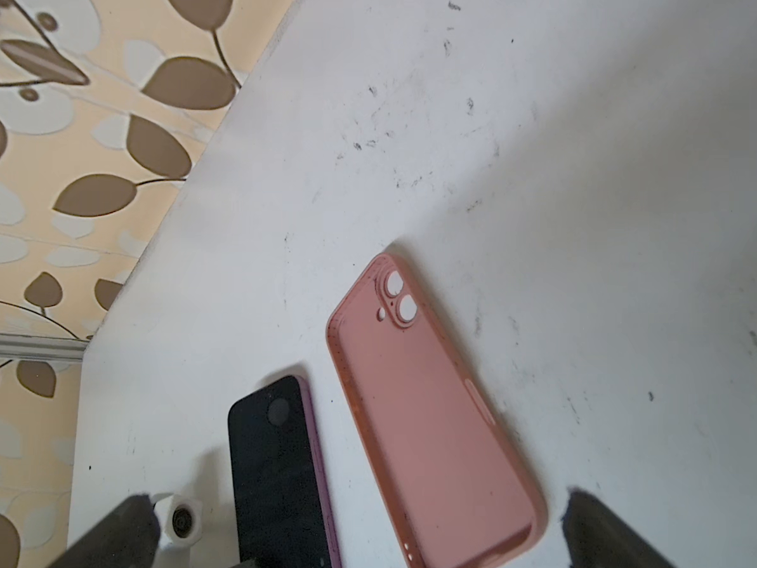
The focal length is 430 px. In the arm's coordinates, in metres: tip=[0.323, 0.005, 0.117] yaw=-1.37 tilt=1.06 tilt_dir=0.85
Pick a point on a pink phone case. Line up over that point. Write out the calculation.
Pink phone case: at (459, 492)
Going straight down, the gripper lands at: (560, 482)
Gap right in the image ≈ -0.046 m
Gap up in the image ≈ -0.008 m
Image right, in the arm's axes = (cos(yaw), sin(yaw)) = (cos(-1.37), sin(-1.37)) = (0.199, -0.980)
Image up, in the arm's axes = (-sin(yaw), cos(yaw)) = (0.980, 0.199)
Move = gap right × image right + gap up × image up = -0.046 × (0.199, -0.980) + (-0.008) × (0.980, 0.199) = (-0.017, 0.043) m
New position = tip + move = (0.323, 0.005) + (-0.017, 0.043) = (0.306, 0.048) m
Distance to move = √((-0.017)² + 0.043²) = 0.046 m
Lined up before the move (within 0.02 m)? 0.046 ≥ 0.02, so no
